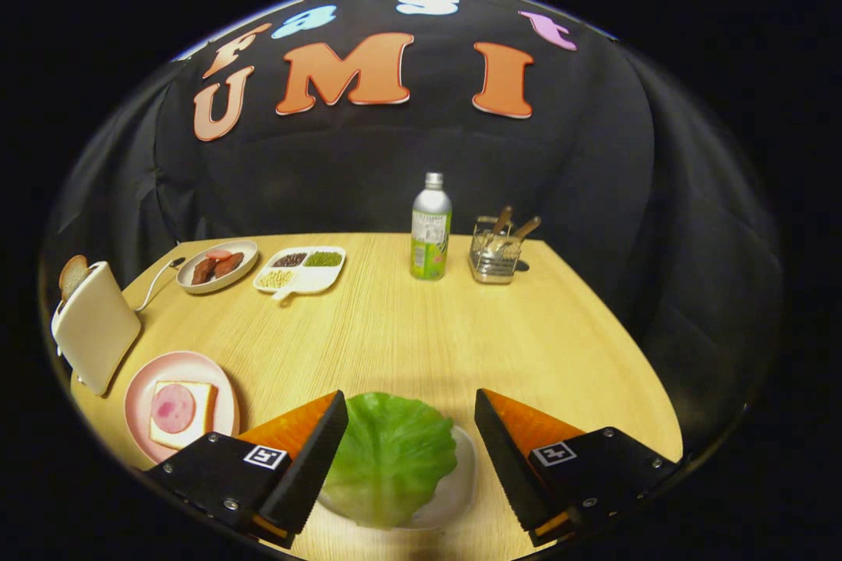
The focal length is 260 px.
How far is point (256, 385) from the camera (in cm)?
23.7
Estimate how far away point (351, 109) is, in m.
0.469
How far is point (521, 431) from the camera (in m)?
0.088
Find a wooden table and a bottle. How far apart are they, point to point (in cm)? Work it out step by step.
Wooden table: pixel (390, 327), depth: about 33.6 cm
Bottle: pixel (430, 227), depth: about 37.4 cm
Gap in the image plane: about 17.5 cm
Depth gap = 37.4 - 33.6 = 3.8 cm
Distance = sqrt(gap in the image plane^2 + depth gap^2) = sqrt(17.5^2 + 3.8^2) = 17.9 cm
